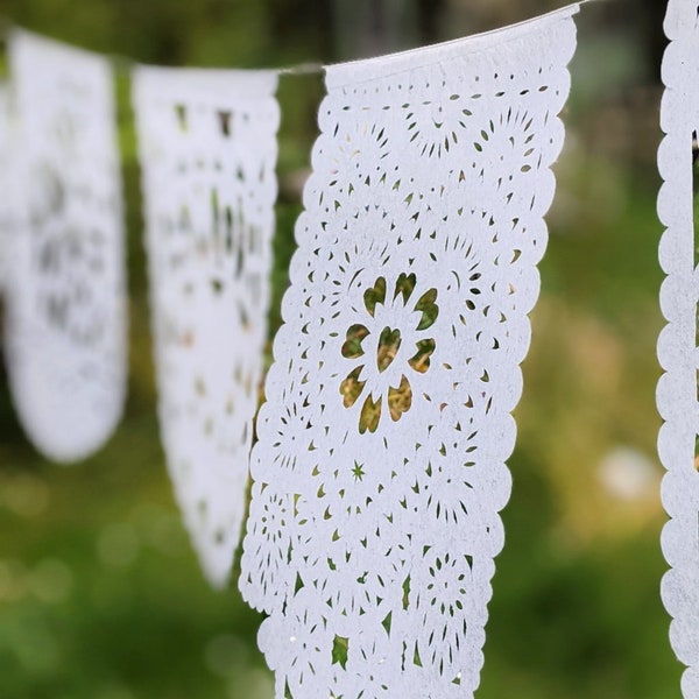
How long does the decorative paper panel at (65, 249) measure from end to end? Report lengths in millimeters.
240 millimeters.
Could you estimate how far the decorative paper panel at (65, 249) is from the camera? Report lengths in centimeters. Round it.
92 centimeters.
